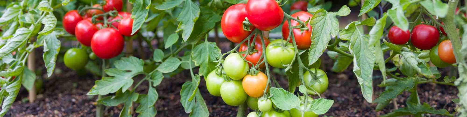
The true width of the ripe red tomato @ 235,23 is 6.2 cm.
Side to side, the width of the unripe green tomato @ 233,92 is about 4.6 cm.
From where the picture was taken, the cluster of red tomatoes @ 426,42 is about 77.9 cm away.
Along the camera's viewing axis, the unripe green tomato @ 233,92 is 74.1 cm out.
